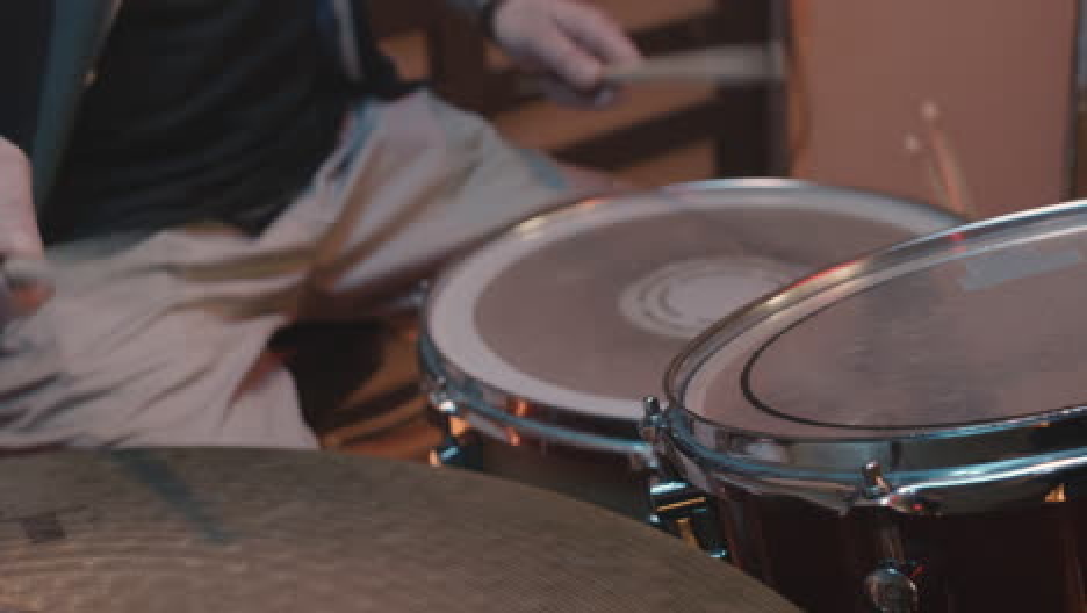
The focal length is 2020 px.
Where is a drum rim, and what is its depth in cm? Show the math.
Pixel: (558, 414)
Edge pixels: (433, 405), (930, 205)
Size in pixels = sqrt((930 - 433)**2 + (405 - 205)**2) = 536 px
Real size ~ 33.5 cm
Depth = focal length * real size / size in pixels = 2020 * 33.5 / 536 = 126.2 cm
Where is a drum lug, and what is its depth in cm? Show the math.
Pixel: (451, 433)
Edge pixels: (435, 381), (463, 467)
Size in pixels = sqrt((463 - 435)**2 + (467 - 381)**2) = 90 px
Real size ~ 5.9 cm
Depth = focal length * real size / size in pixels = 2020 * 5.9 / 90 = 132.4 cm
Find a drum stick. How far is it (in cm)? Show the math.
Pixel: (704, 66)
Edge pixels: (605, 73), (781, 61)
Size in pixels = sqrt((781 - 605)**2 + (73 - 61)**2) = 176 px
Real size ~ 13.5 cm
Depth = focal length * real size / size in pixels = 2020 * 13.5 / 176 = 154.9 cm
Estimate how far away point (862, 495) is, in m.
1.037
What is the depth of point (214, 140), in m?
1.526
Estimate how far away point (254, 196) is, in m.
1.537
